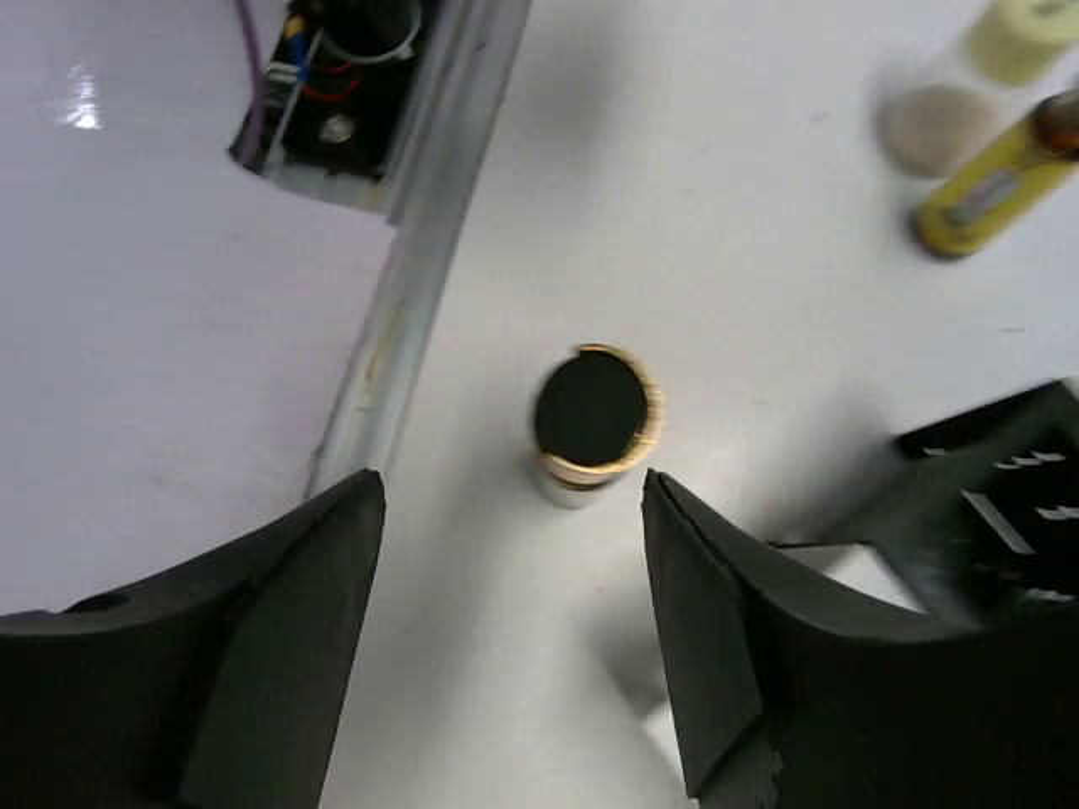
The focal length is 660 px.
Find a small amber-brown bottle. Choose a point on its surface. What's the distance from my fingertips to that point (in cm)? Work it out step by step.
Where the fingertips would meet: pixel (512, 487), depth ≈ 14.9 cm
Small amber-brown bottle: pixel (1032, 159), depth ≈ 32.1 cm
Ahead = object depth − fingertip depth = 32.1 − 14.9 = 17.2 cm
Right of the fingertips ≈ 24.9 cm
Down from the fingertips ≈ -14.2 cm
Distance = √(ahead² + right² + down²) = √(17.2² + 24.9² + (-14.2)²) = 33.4 cm
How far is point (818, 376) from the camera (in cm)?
38.8
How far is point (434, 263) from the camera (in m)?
0.41
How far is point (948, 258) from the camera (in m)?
0.40
